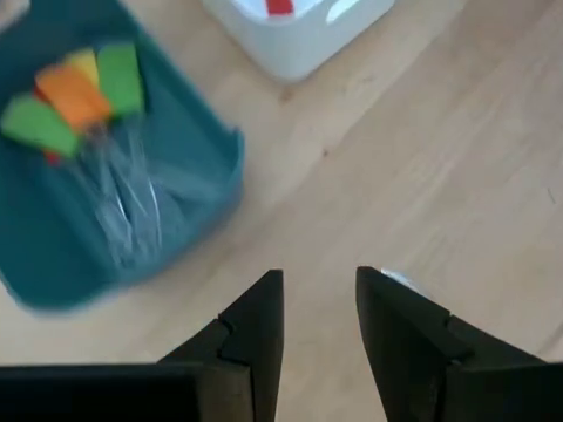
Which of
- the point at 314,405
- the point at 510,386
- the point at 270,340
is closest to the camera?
the point at 510,386

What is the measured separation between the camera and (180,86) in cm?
26.4

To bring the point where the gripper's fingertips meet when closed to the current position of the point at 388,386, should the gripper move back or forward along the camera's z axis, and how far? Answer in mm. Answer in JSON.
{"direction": "back", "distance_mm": 29}

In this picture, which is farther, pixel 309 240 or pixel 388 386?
pixel 309 240

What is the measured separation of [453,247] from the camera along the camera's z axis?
0.26m

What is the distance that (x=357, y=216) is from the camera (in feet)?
0.87

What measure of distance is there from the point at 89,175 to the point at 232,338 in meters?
0.26

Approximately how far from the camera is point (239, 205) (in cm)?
27.3

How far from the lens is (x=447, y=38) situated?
0.28 metres

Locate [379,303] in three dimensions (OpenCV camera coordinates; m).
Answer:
(0.021, 0.020, 0.083)

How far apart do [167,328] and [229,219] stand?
0.09 meters

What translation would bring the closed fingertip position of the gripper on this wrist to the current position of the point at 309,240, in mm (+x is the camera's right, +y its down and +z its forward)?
(9, 1, 156)

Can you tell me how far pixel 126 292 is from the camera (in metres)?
0.27

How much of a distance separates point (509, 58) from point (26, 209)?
1.168ft

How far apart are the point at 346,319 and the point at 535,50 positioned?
0.788 ft

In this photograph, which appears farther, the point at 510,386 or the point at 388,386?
the point at 388,386

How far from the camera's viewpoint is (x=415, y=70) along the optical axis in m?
0.28

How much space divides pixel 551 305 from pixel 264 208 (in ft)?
0.66

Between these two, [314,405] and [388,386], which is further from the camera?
[314,405]

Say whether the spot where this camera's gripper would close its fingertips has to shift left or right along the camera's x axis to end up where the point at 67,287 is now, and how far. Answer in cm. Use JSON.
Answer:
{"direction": "left", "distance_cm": 13.7}

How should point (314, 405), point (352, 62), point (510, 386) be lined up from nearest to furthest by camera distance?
point (510, 386) < point (314, 405) < point (352, 62)

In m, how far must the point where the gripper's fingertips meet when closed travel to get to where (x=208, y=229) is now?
0.17

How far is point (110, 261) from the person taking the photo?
0.886 ft

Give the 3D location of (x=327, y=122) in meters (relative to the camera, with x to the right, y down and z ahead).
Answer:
(0.034, -0.065, 0.279)

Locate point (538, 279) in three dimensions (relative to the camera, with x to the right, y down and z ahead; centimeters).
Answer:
(17.1, 4.6, 25.0)

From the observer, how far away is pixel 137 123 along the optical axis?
0.28 m

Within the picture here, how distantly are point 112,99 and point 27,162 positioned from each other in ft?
0.26
